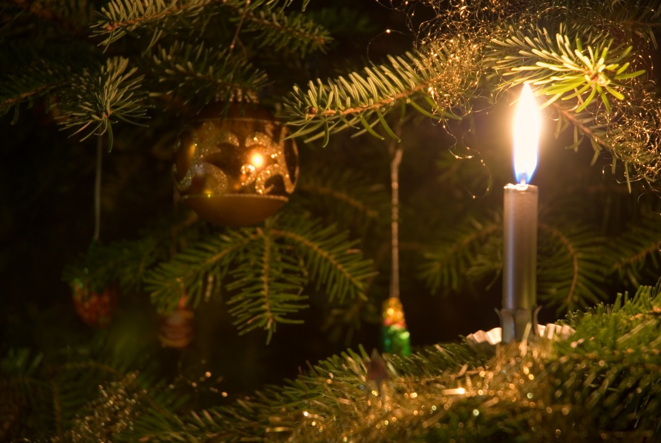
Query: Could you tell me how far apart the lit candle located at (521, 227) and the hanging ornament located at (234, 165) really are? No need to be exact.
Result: That's roughly 14 cm.
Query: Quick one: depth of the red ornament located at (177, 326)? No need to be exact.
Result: Estimated at 50 cm.
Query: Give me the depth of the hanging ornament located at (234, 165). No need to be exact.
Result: 39 cm, roughly.
